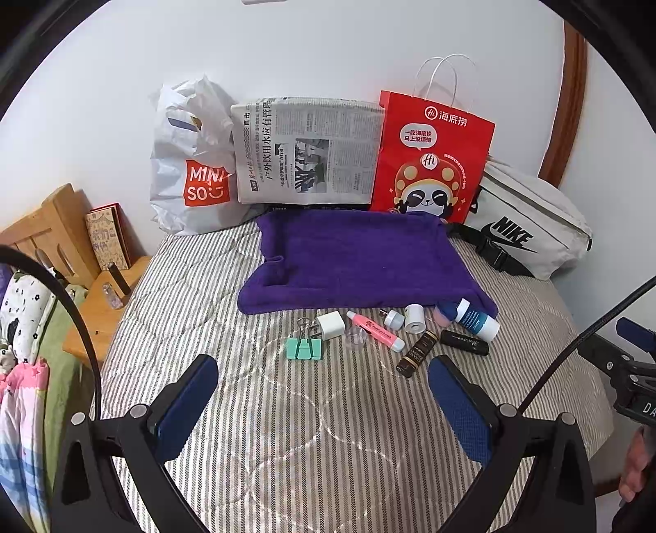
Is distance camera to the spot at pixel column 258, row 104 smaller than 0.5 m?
yep
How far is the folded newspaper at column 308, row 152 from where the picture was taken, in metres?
Its depth is about 0.411 m.
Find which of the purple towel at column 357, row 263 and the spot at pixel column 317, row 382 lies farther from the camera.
The purple towel at column 357, row 263 is further.
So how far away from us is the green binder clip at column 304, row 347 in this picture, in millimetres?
297 mm from the camera.
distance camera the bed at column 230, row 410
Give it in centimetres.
24.4 cm from the camera.
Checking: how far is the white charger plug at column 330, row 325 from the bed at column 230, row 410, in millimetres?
It's about 159 mm.
